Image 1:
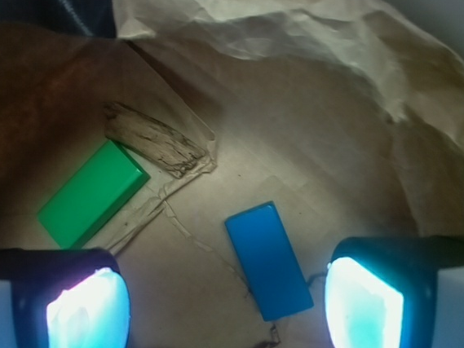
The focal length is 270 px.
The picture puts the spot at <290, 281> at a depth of 15.3 cm.
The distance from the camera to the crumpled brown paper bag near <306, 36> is 6.8 cm.
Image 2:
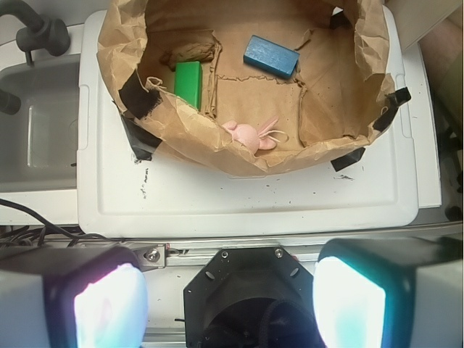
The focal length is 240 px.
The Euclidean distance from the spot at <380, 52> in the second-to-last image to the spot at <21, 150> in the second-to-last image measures 19.5 cm.
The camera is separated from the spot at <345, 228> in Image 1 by 16.6 cm.
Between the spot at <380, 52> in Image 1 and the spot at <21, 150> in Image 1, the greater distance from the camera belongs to the spot at <21, 150> in Image 1.
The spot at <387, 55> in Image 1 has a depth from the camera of 7.3 cm.
